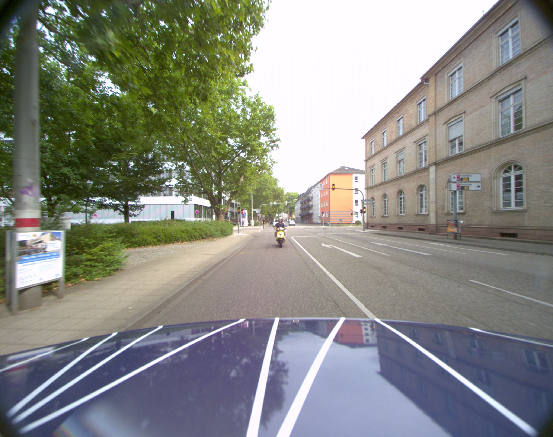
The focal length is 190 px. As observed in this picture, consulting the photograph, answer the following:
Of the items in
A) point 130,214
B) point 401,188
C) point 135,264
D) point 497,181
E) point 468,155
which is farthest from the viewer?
point 130,214

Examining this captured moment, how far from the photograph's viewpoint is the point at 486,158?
12116mm

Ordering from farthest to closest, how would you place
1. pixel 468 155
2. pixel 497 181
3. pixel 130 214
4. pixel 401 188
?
pixel 130 214 > pixel 401 188 > pixel 468 155 > pixel 497 181

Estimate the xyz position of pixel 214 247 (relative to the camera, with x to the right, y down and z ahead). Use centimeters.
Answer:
(-390, 165, 1209)

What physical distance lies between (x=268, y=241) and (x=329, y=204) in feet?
111

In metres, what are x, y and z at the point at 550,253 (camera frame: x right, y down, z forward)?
(11.53, 1.37, 8.21)

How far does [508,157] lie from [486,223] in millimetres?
3948

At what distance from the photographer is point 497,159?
37.8 ft

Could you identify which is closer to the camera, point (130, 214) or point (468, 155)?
point (468, 155)

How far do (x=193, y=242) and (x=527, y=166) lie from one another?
64.8ft

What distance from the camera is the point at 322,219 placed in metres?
53.4

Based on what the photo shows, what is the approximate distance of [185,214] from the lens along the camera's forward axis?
42.4 meters

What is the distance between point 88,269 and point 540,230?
1841 cm

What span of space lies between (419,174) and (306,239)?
12.6 metres

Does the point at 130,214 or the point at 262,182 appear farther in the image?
the point at 262,182

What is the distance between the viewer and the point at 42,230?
10887 mm

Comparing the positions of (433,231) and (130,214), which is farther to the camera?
(130,214)

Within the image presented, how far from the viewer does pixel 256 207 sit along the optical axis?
190 feet

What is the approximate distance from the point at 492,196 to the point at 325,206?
3803 cm

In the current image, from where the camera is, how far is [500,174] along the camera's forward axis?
11508 millimetres

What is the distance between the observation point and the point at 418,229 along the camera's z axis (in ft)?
60.1

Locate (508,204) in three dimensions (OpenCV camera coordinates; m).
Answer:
(13.76, -0.97, 11.60)

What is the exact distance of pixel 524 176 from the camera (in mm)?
10272
